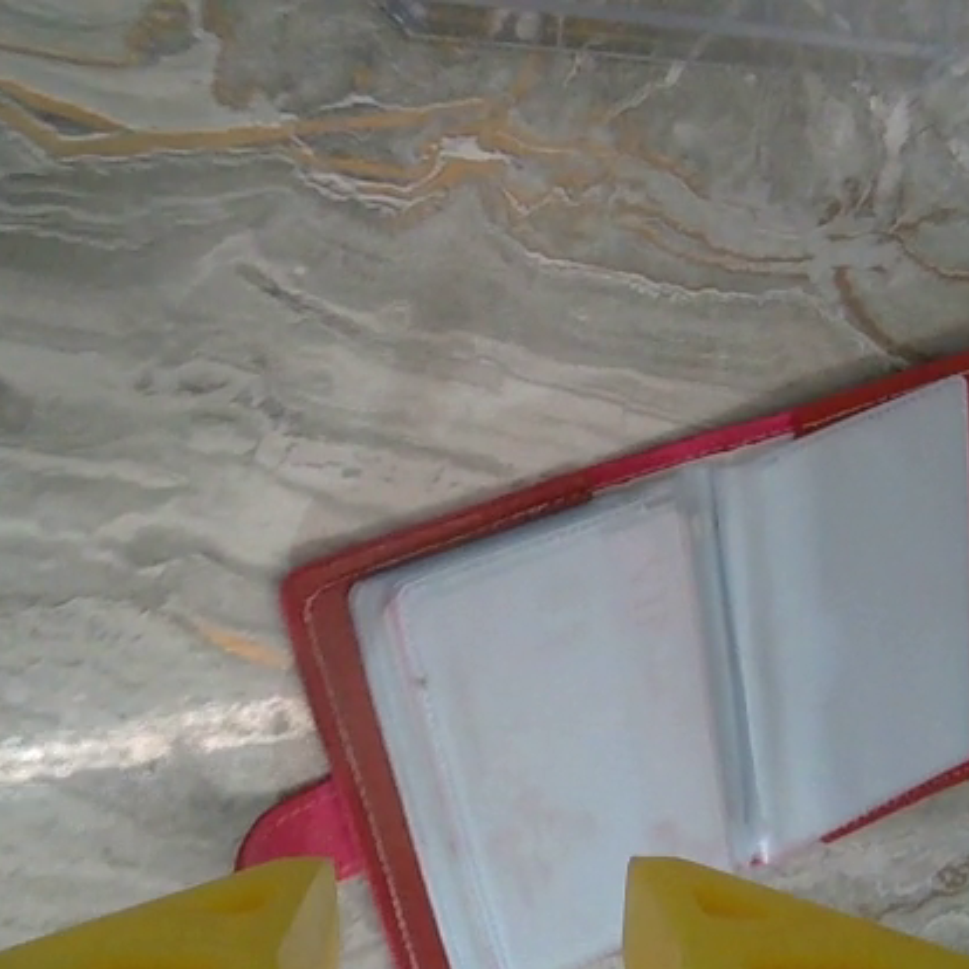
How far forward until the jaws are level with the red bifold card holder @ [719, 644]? 9cm from the fingertips.
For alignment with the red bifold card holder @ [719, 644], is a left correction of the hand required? No
